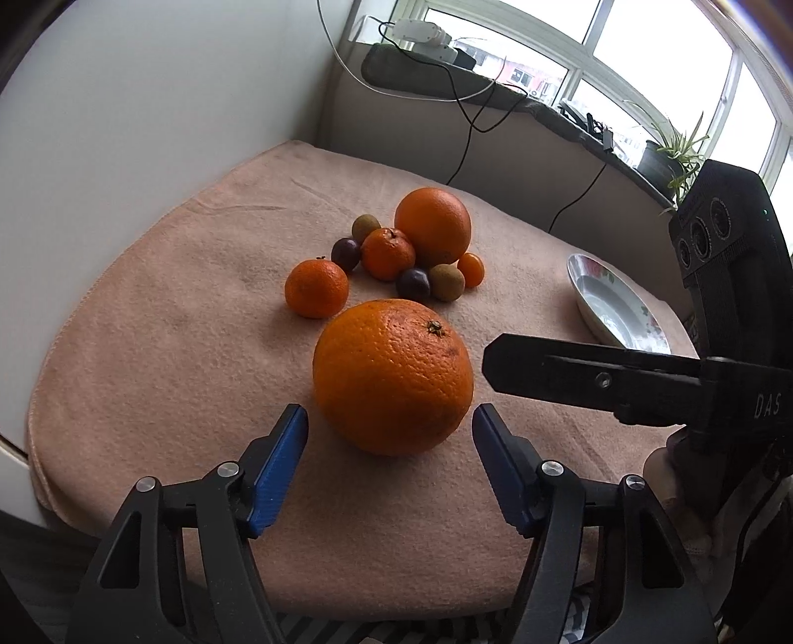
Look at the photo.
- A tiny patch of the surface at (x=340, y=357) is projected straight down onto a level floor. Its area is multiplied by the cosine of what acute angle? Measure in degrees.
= 47
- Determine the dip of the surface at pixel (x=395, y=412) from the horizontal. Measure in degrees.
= 55
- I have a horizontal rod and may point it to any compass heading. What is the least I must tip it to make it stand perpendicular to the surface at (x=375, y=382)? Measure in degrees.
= 48
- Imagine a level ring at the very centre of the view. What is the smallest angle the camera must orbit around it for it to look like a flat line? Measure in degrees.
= 44
